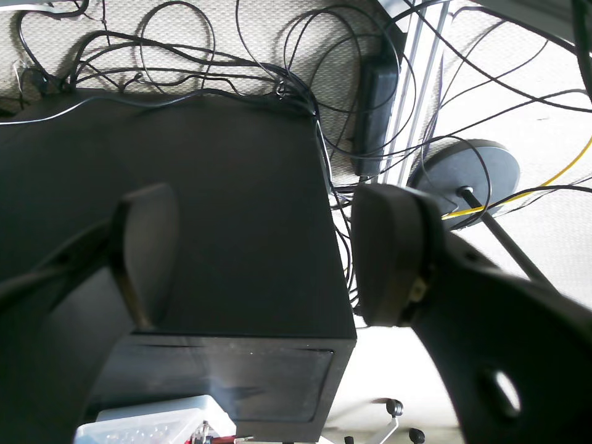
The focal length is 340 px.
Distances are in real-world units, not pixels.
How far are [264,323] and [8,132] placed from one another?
1.616ft

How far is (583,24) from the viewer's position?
0.726ft

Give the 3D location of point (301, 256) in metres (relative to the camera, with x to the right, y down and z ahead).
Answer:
(0.004, 0.033, 0.323)

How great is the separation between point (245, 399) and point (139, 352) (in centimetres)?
11.0

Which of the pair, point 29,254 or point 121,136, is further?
point 121,136

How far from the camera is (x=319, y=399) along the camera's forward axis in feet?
1.028

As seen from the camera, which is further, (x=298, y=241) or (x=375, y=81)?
(x=375, y=81)

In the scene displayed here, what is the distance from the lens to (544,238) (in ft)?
2.879

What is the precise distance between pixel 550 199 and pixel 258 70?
72.2 centimetres

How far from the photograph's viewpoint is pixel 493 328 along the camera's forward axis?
69mm

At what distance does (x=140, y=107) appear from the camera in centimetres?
56.3

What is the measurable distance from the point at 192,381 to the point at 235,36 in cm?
54.5

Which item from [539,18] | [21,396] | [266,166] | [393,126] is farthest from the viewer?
[393,126]

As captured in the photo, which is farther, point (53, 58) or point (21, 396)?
point (53, 58)

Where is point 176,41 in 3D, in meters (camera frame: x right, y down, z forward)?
(-0.210, -0.315, 0.574)

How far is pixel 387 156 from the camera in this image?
68.6 cm

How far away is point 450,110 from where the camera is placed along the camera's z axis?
26.96 inches

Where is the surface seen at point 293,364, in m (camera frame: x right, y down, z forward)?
(-0.002, 0.118, 0.278)

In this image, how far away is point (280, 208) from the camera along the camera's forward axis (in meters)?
0.377

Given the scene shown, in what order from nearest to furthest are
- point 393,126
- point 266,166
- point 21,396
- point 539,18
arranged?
point 21,396 → point 539,18 → point 266,166 → point 393,126

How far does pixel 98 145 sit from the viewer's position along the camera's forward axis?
454 millimetres

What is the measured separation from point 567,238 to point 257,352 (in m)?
0.929

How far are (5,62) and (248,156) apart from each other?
0.512 meters
